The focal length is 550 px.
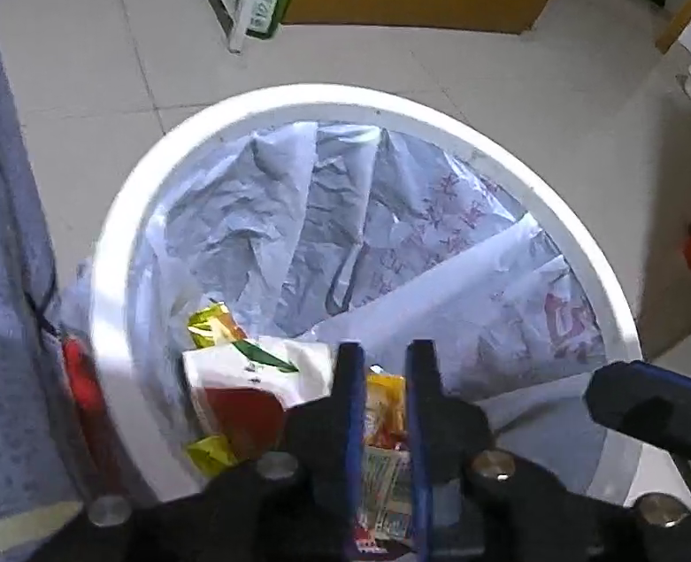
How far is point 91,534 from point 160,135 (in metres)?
0.755

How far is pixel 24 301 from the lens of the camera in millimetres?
151

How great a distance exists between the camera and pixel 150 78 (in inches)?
31.33

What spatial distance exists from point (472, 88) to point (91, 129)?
0.785 metres

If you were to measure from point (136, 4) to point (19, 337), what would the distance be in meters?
0.967

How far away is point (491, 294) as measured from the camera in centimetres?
29.7

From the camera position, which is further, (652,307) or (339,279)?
(652,307)

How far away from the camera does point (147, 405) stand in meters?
0.153

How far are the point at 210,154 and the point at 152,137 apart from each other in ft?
1.900

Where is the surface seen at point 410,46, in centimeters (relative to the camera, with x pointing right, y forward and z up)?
(14.2, 111.6, 51.6)

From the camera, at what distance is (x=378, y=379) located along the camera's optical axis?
31.9 cm

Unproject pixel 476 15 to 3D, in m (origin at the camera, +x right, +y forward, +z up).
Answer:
(0.325, 1.217, 0.660)

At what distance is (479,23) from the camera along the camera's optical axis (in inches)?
49.35

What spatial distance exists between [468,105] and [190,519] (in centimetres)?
109.6

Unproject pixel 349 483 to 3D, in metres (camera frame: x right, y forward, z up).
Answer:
(0.000, 0.081, -0.032)

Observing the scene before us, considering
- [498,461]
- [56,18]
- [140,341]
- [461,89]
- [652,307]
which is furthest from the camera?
[461,89]

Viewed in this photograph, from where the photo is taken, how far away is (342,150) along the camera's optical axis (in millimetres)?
278

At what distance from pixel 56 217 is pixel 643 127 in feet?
4.863

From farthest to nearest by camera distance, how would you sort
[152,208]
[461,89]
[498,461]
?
1. [461,89]
2. [152,208]
3. [498,461]

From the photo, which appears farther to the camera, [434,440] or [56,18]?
[56,18]

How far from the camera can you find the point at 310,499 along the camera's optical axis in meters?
0.080

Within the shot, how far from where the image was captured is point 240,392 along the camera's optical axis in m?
0.289

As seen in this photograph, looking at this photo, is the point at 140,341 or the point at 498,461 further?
the point at 140,341
